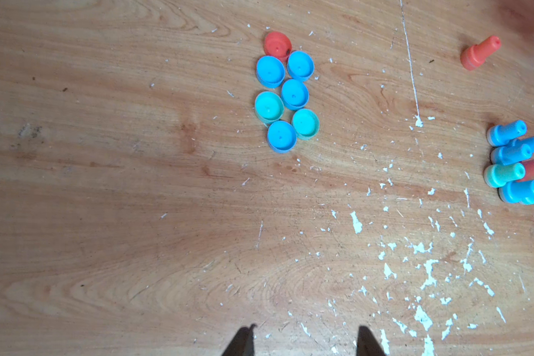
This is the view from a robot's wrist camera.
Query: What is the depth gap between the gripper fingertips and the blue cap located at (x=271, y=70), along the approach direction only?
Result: roughly 0.203m
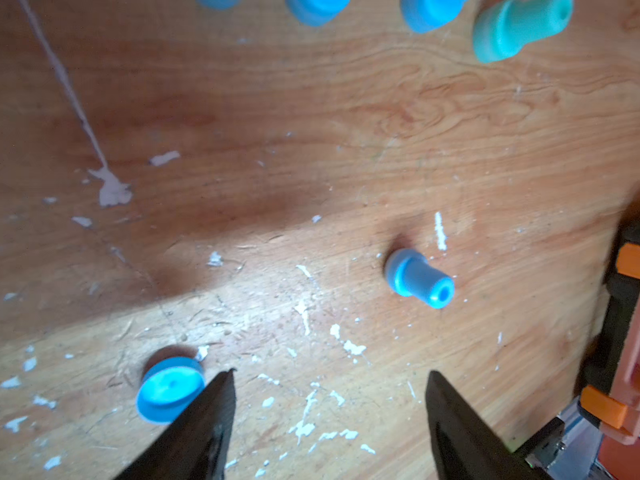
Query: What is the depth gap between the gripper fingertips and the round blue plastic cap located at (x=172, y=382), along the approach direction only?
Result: roughly 0.016m
